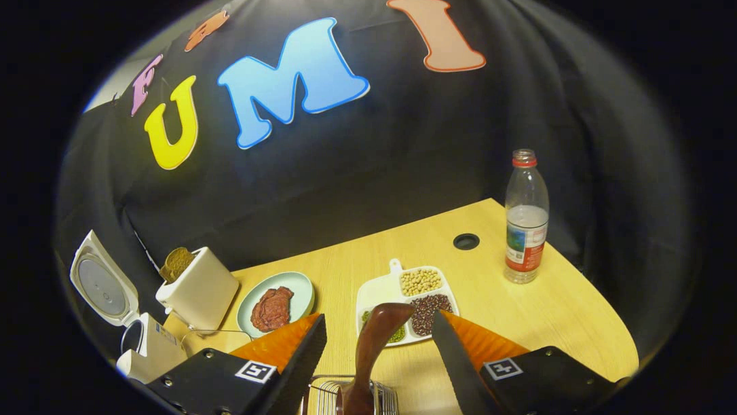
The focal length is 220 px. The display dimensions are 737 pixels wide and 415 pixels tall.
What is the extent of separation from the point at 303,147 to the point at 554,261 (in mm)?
543

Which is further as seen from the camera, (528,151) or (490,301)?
(490,301)

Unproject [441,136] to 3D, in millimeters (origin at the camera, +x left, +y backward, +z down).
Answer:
(-149, -415, -171)

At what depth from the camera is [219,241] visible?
565mm

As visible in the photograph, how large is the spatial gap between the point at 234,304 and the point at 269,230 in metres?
0.252

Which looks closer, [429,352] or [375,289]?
[429,352]

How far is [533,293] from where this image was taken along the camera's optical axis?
0.224 m

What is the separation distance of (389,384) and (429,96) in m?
0.552

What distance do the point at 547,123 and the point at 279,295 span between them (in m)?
0.768

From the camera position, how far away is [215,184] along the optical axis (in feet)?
1.590

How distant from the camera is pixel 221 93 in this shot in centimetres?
38.3

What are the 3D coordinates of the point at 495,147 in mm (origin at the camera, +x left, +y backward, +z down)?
(-281, -413, -159)

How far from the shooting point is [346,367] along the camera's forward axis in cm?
22.6

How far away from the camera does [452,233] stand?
41.7 centimetres

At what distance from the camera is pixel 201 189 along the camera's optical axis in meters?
0.492

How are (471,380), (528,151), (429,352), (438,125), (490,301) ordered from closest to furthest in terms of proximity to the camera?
(471,380) < (528,151) < (429,352) < (490,301) < (438,125)

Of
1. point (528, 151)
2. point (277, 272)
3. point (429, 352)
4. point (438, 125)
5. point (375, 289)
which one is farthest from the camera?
point (277, 272)

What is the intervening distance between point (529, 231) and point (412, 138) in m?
0.304

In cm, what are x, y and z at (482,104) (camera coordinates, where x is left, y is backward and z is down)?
(-23.8, -37.3, -25.6)

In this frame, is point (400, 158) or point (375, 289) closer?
point (375, 289)

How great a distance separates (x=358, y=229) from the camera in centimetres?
52.3

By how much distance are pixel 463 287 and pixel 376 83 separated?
0.450 metres

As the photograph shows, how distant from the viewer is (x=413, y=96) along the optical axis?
1.252 ft
